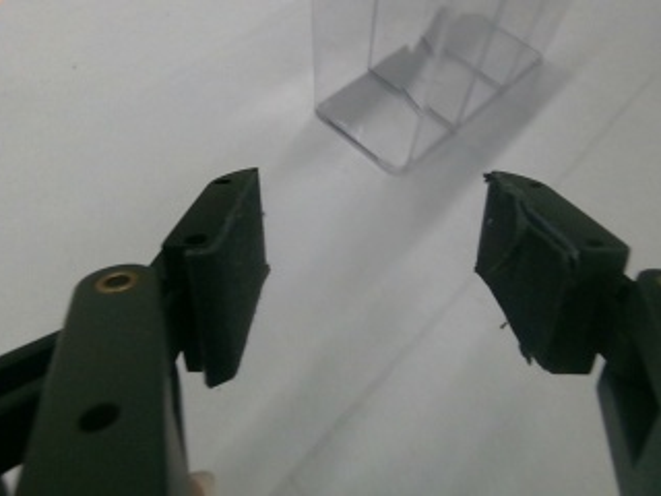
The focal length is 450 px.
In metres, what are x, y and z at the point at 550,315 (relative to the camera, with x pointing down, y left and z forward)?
(0.013, -0.041, 0.082)

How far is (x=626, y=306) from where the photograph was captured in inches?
2.92

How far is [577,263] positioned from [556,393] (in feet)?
0.330

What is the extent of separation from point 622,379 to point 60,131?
23.8 cm

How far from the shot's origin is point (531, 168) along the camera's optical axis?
0.206 meters

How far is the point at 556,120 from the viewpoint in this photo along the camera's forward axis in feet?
0.726

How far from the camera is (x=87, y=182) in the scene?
198 millimetres

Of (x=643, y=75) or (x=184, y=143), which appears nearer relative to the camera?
(x=184, y=143)

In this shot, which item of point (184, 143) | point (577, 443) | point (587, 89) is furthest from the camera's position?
point (587, 89)

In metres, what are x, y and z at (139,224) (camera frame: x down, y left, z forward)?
(-0.010, 0.079, 0.188)

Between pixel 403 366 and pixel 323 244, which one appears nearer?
pixel 403 366

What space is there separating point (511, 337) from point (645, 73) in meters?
0.185

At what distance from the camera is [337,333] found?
6.55 inches

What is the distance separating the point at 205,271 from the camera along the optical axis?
0.081 m

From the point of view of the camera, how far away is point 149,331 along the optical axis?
0.068m

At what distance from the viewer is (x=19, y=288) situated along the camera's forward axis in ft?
0.567
